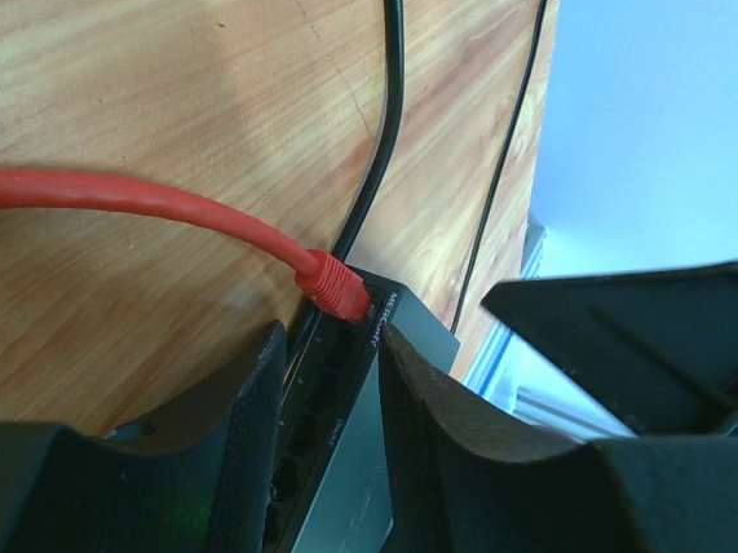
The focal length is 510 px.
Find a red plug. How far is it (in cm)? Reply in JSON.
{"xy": [337, 291], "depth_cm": 14.5}
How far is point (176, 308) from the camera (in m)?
0.12
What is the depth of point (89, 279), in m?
0.09
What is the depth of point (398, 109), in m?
0.17
